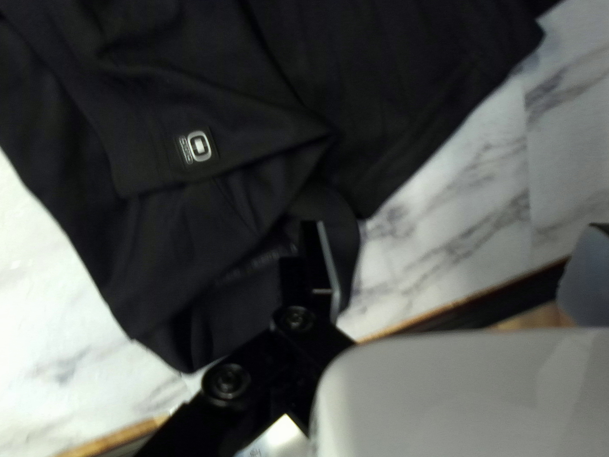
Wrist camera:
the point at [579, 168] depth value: 37.8 cm
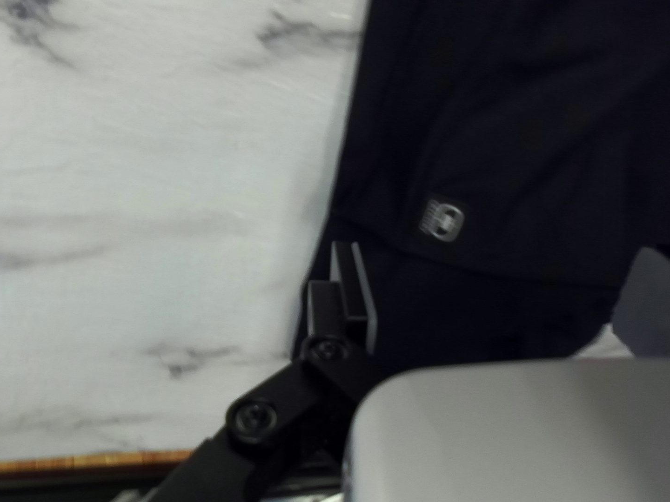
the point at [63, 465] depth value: 27.1 cm
